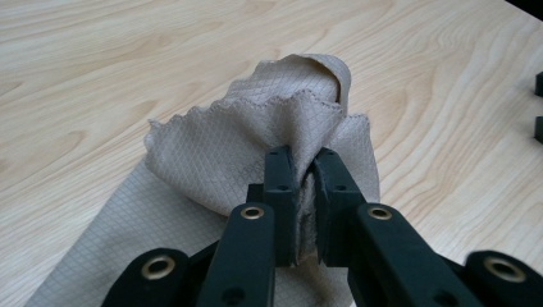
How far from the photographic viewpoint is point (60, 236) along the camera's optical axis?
0.479ft

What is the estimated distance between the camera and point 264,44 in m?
0.254

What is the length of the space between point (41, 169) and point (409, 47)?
1.059 ft

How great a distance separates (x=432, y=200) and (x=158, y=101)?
0.205 metres

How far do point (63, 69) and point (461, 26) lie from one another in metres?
0.402

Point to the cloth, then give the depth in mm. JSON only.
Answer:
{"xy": [243, 150], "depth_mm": 116}

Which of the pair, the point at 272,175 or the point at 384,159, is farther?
the point at 384,159

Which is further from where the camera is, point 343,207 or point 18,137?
point 18,137

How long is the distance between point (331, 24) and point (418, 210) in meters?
0.202

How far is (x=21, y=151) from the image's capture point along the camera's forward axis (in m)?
0.168

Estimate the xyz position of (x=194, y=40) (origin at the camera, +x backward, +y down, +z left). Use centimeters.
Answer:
(-24.3, -10.0, 6.8)

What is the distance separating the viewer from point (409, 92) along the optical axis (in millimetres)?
245

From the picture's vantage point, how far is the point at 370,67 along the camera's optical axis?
0.257 metres

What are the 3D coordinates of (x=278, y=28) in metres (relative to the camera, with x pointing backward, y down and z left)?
(-0.269, -0.122, -0.007)

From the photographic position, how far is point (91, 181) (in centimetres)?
16.4

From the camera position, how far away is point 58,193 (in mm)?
157

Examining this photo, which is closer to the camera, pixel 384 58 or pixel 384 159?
pixel 384 159

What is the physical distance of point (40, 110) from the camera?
18.4 cm
